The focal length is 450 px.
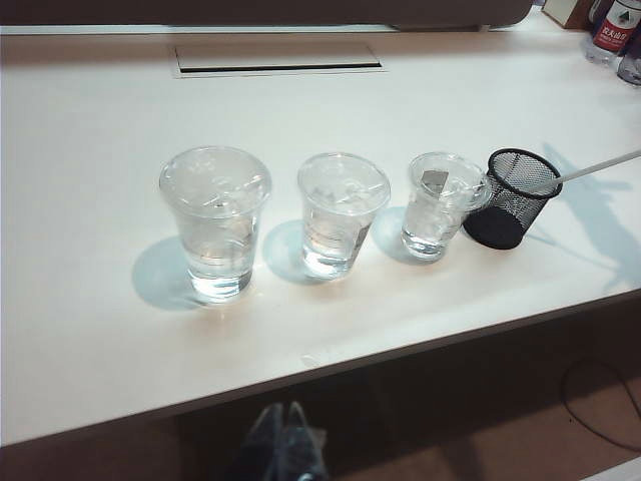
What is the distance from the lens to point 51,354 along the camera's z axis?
0.43 m

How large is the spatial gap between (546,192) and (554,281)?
0.12m

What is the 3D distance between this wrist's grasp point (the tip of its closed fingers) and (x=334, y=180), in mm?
379

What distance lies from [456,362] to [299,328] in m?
0.88

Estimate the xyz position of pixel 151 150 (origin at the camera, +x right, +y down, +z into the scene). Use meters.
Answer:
(-0.246, -0.126, 0.632)

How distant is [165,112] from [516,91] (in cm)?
65.8

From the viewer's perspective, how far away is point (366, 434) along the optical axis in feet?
3.54

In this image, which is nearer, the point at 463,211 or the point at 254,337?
the point at 254,337

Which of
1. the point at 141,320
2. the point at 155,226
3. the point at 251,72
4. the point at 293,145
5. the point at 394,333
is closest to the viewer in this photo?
the point at 141,320

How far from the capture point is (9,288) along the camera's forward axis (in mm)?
464

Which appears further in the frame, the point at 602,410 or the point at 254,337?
the point at 602,410

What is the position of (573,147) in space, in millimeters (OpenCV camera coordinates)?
(424, -163, 794)

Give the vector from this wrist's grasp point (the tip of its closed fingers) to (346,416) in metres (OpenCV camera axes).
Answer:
(0.050, 0.383, 1.004)

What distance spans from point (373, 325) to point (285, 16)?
0.67 meters

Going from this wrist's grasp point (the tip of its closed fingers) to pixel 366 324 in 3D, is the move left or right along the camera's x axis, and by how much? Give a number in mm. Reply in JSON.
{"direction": "right", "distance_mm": 50}

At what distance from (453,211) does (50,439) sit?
438mm

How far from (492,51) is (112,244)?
88.3 cm

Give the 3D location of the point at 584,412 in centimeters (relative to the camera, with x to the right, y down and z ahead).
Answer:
(67.3, 45.0, 120.3)

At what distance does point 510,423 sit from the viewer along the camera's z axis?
1151 millimetres

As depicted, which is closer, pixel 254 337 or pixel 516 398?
pixel 254 337

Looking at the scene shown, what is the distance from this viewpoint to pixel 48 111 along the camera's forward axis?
0.65m

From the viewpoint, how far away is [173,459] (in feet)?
3.27

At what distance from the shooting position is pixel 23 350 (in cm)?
42.5

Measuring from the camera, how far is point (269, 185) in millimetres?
413

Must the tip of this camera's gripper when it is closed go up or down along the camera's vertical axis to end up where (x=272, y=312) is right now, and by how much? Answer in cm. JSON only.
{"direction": "down", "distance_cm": 3.8}

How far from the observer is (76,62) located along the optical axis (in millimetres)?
745

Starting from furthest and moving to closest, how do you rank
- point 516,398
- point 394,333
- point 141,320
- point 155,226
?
point 516,398, point 155,226, point 394,333, point 141,320
